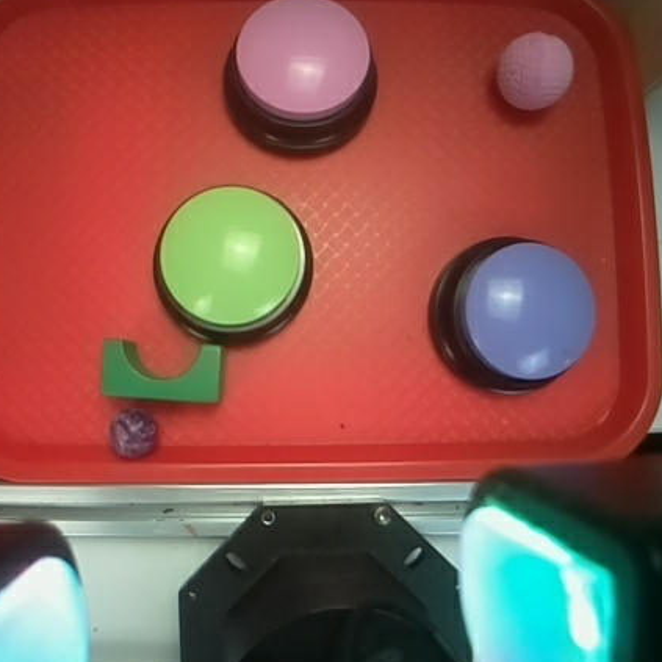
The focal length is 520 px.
Accounting for perspective, the smaller of the green button seen at (x=230, y=260) and the pink ball seen at (x=534, y=68) is the pink ball.
If the purple button seen at (x=526, y=312) were picked up and set down at the green button seen at (x=230, y=260), it would have traveled across the image to the left.
Which way the green button seen at (x=230, y=260) moves to reach the pink ball seen at (x=534, y=68), left or right in the image: right.
